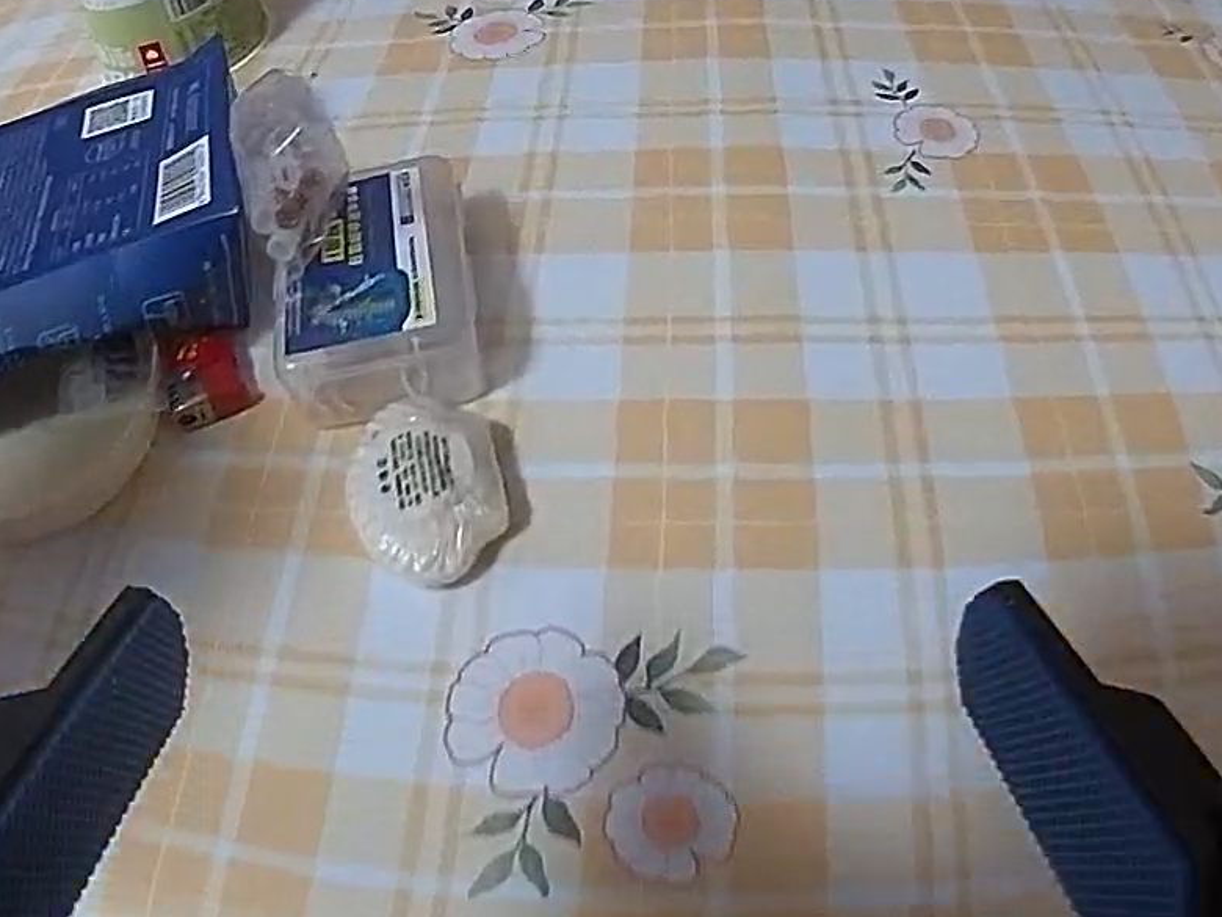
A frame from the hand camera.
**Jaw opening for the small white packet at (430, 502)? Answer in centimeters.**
4.2 cm.

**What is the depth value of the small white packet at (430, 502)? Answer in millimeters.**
222 mm.

